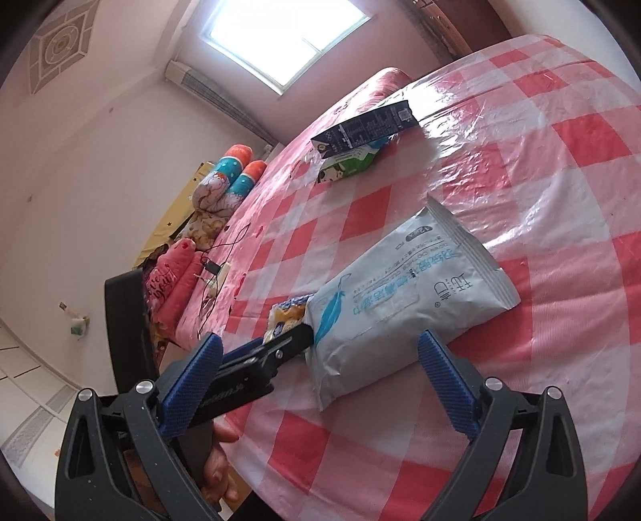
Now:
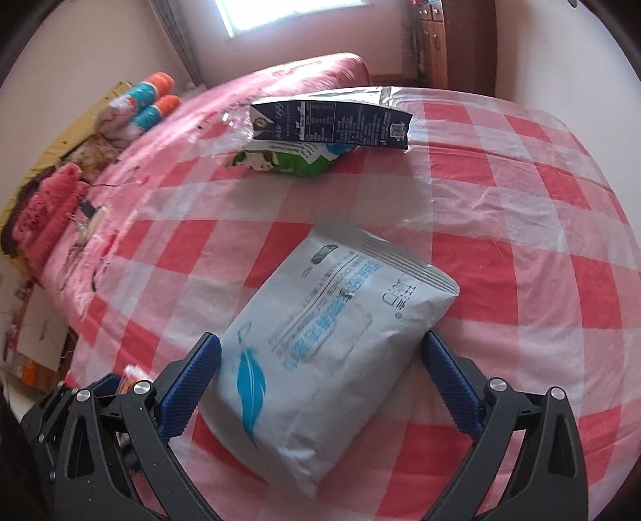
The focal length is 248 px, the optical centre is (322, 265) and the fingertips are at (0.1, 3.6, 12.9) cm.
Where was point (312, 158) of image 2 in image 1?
[362, 156]
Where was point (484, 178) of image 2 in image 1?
[474, 114]
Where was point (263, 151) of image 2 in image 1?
[332, 165]
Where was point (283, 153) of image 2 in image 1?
[344, 161]
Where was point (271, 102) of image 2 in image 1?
[321, 133]
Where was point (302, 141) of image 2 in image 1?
[352, 148]
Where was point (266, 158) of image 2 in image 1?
[336, 169]
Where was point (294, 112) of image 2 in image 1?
[337, 132]
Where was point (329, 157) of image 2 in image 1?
[374, 151]
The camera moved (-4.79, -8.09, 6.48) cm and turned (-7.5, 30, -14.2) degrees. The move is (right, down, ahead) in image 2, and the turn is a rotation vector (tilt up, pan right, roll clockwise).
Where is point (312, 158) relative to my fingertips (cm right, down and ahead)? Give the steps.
In image 1: (362, 156)
Lens distortion: too large to triangulate
Depth by eye ~ 18.7 cm
Right of the camera ~ -0.9 cm
Down from the camera ~ -8.7 cm
From the fingertips = (right, down, depth) - fingertips = (-0.9, -8.7, 18.7) - (0.1, 3.6, 12.9) = (-1.0, -12.3, 5.8) cm
Between the fingers? no
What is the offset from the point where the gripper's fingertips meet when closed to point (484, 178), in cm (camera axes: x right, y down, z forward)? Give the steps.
In image 1: (474, 114)
Lens distortion: too large to triangulate
Depth by eye ~ 16.1 cm
Right of the camera ~ 13.1 cm
Down from the camera ~ -7.1 cm
From the fingertips = (right, down, depth) - fingertips = (13.1, -7.1, 16.1) - (0.1, 3.6, 12.9) = (13.0, -10.7, 3.2) cm
Between the fingers? no
